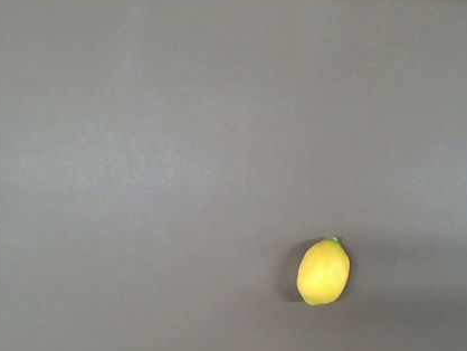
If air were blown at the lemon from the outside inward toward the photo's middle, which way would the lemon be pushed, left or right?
Left
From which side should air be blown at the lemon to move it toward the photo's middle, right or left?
Right
